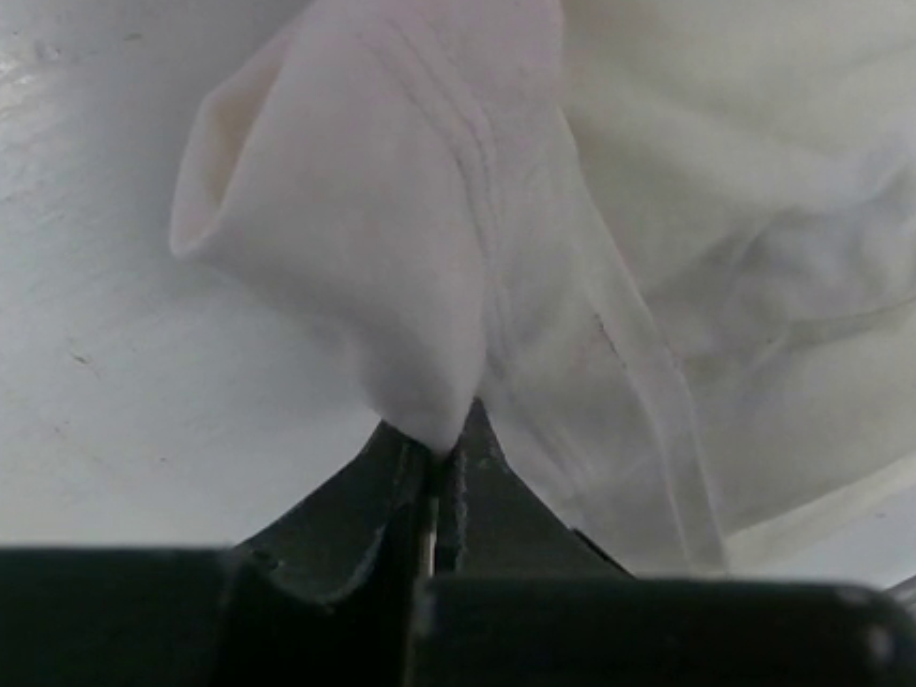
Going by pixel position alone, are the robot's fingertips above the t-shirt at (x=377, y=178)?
No.
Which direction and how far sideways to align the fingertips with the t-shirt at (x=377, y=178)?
Roughly 9 millimetres to the left.
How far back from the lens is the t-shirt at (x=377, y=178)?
The camera is 118 millimetres from the t-shirt at (x=377, y=178).
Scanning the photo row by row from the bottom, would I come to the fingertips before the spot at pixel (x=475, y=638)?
No.
